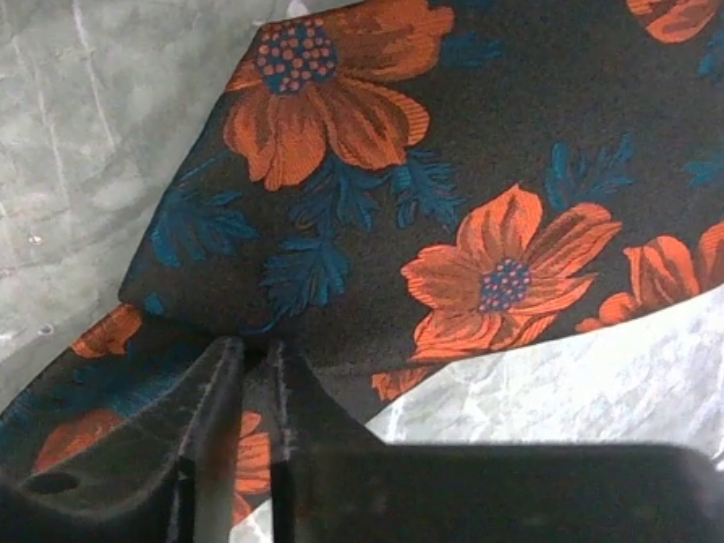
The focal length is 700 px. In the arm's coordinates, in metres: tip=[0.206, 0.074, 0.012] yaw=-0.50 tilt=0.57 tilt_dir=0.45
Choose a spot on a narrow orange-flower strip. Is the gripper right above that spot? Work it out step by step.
Narrow orange-flower strip: at (496, 281)
Where the gripper would land: (243, 334)
Gap right in the image ≈ 0.051 m
Gap up in the image ≈ 0.014 m
Image right, in the arm's axes = (cos(yaw), sin(yaw)) = (cos(-0.50), sin(-0.50)) = (0.878, -0.479)
Image up, in the arm's axes = (-sin(yaw), cos(yaw)) = (0.479, 0.878)
Move = gap right · image right + gap up · image up = 0.051 · (0.878, -0.479) + 0.014 · (0.479, 0.878) = (0.051, -0.012) m
Target = tip + move = (0.206, 0.074) + (0.051, -0.012) = (0.257, 0.062) m
Distance to move = √(0.051² + (-0.012)²) = 0.052 m
Lined up (within 0.02 m)? 0.052 ≥ 0.02, so no
